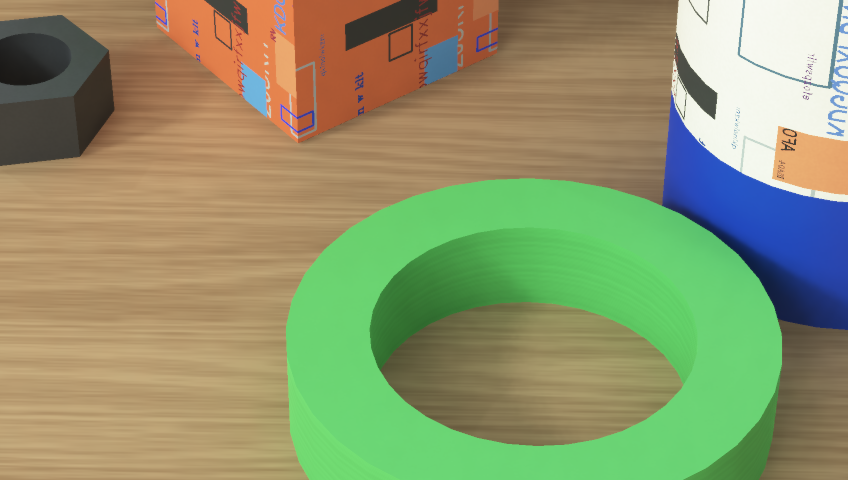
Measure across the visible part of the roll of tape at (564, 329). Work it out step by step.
Actual span ≈ 11.4 cm
Opposite edges: (286, 329), (779, 329)
Apparent span = 779 - 286 = 493 px
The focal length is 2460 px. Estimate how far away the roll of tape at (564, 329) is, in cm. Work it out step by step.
Depth = focal length · actual span / apparent span = 2460 · 11.4 / 493 = 56.9 cm
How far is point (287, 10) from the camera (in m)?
0.638
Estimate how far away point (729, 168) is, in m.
0.593
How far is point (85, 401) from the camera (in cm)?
58.6
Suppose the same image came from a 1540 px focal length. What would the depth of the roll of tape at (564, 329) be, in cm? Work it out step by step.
Depth = focal length · actual span / apparent span = 1540 · 11.4 / 493 = 35.6 cm
